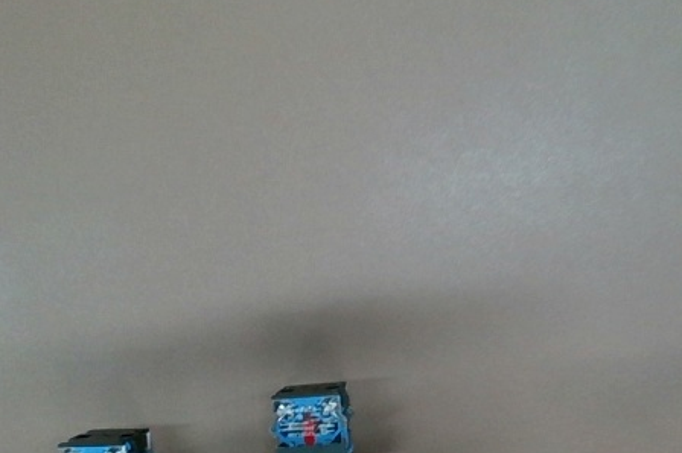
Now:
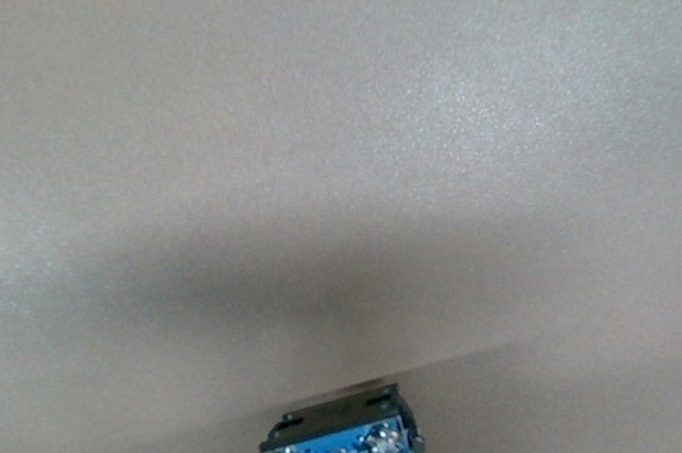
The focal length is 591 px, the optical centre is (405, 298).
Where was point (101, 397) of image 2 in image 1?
[171, 362]
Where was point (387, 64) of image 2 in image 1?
[346, 195]
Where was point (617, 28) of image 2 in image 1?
[470, 186]
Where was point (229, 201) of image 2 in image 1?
[255, 259]
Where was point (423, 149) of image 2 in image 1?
[363, 241]
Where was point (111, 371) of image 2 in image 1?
[179, 347]
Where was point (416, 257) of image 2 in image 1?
[354, 299]
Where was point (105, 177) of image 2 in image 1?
[191, 240]
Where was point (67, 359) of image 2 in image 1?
[156, 338]
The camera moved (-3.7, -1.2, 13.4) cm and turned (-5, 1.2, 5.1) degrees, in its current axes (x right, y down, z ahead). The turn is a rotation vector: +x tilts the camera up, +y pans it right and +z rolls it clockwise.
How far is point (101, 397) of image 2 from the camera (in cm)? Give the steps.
Match in image 1: (171, 362)
Lens distortion: small
With the camera's turn undone = (171, 362) rotated by (5, -1.2, -5.1) degrees = (163, 332)
Shift in y = 332 - 397 = -65 px
Pixels from centre = 332 - 298 = 34 px
Depth = (focal length × move down - pixels from centre × move ahead) / shift = (591 × (-1.2) - 34 × 13.4) / (-65) = (-709.2 - 455.6) / (-65) = -1164.8 / (-65) = 17.9 cm
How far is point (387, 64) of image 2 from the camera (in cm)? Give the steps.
Match in image 1: (346, 195)
Lens distortion: small
With the camera's turn undone = (346, 195) rotated by (5, -1.2, -5.1) degrees = (321, 147)
Shift in y = 147 - 64 = 83 px
Pixels from centre = 147 - 298 = -151 px
Depth = (focal length × move down - pixels from centre × move ahead) / shift = (591 × (-1.2) - (-151) × 13.4) / 83 = (-709.2 - (-2023.4)) / 83 = 1314.2 / 83 = 15.8 cm
